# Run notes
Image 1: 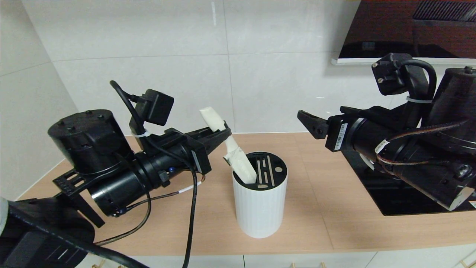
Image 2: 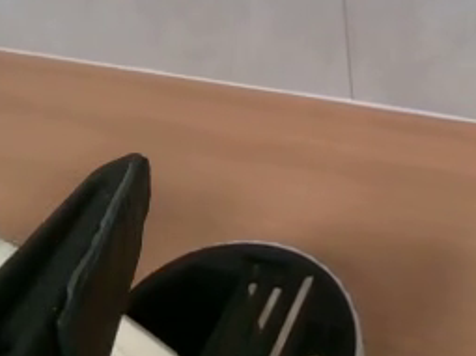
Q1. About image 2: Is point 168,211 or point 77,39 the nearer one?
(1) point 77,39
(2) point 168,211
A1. (2)

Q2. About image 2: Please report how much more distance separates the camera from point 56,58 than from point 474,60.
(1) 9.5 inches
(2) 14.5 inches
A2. (2)

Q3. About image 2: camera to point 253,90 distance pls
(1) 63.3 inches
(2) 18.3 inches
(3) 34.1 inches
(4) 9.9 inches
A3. (3)

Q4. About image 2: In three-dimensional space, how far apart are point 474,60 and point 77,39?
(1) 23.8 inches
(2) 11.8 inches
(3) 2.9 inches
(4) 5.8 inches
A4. (1)

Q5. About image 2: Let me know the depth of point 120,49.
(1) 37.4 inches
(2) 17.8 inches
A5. (1)

